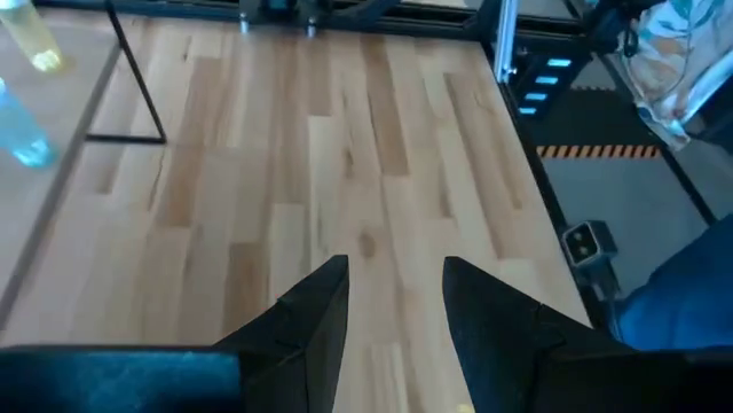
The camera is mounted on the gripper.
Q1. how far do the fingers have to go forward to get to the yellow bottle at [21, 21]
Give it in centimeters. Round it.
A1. about 24 centimeters

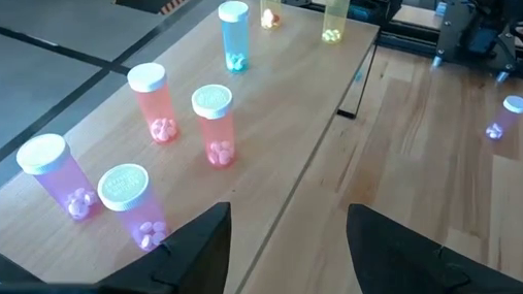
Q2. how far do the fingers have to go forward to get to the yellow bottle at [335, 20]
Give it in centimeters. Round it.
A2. about 28 centimeters

